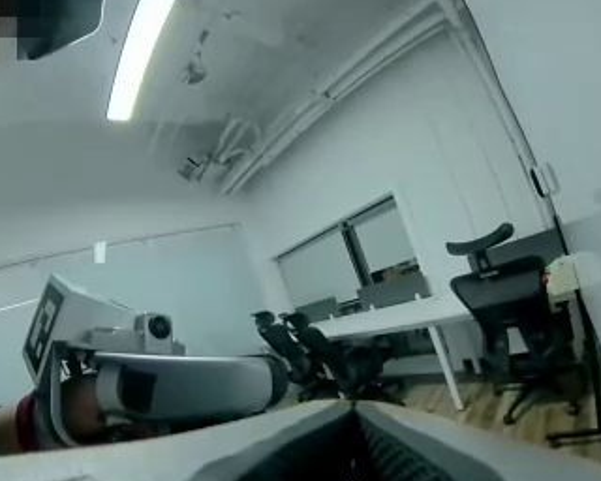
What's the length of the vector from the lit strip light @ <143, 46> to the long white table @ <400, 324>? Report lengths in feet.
8.8 ft
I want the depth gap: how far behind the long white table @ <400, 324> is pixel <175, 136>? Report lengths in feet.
6.2 ft
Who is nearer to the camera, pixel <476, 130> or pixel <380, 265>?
pixel <476, 130>
